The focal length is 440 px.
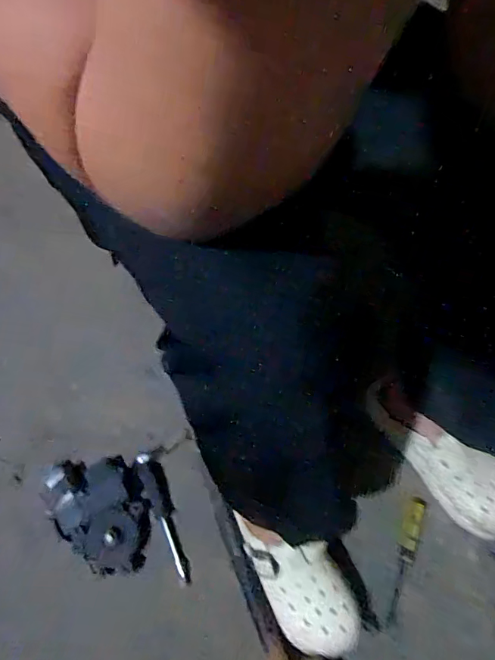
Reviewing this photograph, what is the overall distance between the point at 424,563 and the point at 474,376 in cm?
28.1

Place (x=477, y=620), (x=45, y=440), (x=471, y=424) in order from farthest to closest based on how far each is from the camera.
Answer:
(x=45, y=440)
(x=477, y=620)
(x=471, y=424)

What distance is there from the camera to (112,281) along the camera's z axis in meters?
0.785

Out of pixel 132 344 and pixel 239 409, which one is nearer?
pixel 239 409

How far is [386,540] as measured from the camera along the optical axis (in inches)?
24.38

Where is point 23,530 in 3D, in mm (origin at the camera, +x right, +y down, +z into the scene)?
(-324, 290, 636)

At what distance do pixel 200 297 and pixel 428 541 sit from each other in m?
0.461

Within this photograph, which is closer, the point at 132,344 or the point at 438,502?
the point at 438,502

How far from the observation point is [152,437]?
27.62 inches

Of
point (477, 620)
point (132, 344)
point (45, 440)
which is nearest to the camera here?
point (477, 620)

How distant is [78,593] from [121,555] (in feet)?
0.263

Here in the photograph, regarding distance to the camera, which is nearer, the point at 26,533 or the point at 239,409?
the point at 239,409

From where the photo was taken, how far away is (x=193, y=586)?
0.597 m

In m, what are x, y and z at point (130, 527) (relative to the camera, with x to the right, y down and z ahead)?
(-0.163, 0.275, 0.614)

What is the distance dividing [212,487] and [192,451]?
6.2cm

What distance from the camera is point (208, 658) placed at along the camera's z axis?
0.559m

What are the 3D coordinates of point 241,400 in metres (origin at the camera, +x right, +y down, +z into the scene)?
(-0.008, 0.091, 0.569)

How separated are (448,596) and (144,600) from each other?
41.0cm

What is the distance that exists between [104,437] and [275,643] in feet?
1.254

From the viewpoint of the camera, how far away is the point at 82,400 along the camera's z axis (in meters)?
0.743

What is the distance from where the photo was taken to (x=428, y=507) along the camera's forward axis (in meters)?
0.625

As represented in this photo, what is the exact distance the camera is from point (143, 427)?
0.715m

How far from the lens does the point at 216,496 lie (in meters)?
0.619
